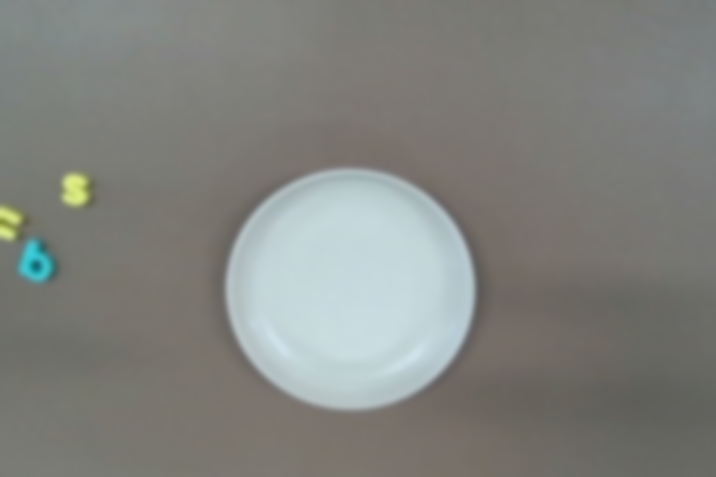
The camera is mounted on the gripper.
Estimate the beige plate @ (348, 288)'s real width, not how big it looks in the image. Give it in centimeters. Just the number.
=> 20.0
